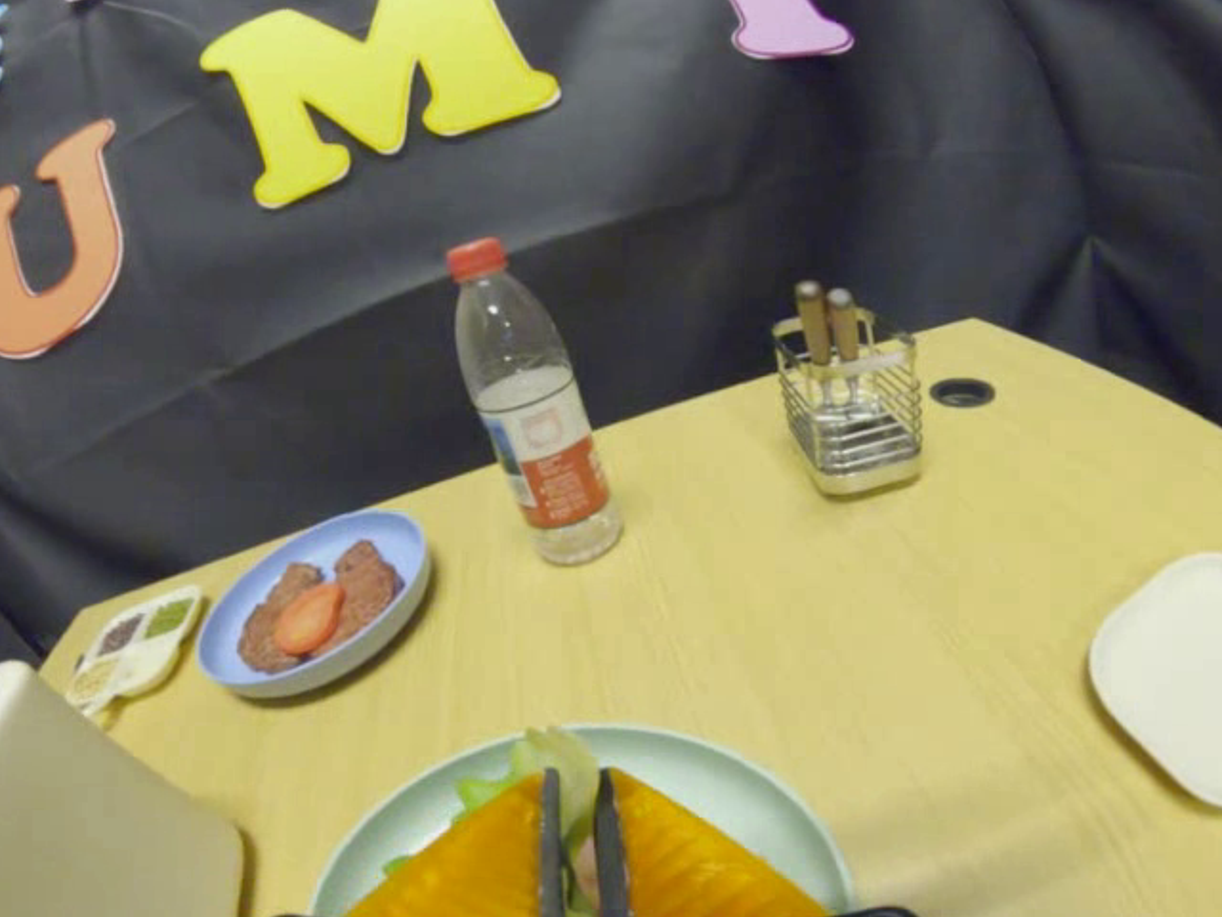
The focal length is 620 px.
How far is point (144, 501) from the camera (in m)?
0.671
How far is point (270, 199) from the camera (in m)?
0.549
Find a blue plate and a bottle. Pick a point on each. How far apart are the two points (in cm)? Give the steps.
Blue plate: at (386, 528), depth ≈ 50.1 cm
Bottle: at (514, 360), depth ≈ 34.2 cm
Offset across the image ≈ 17.1 cm
Depth offset = 50.1 - 34.2 = 15.9 cm
Total distance = sqrt(offset across the image^2 + depth offset^2) = sqrt(17.1^2 + 15.9^2) = 23.3 cm
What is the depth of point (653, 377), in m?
0.704
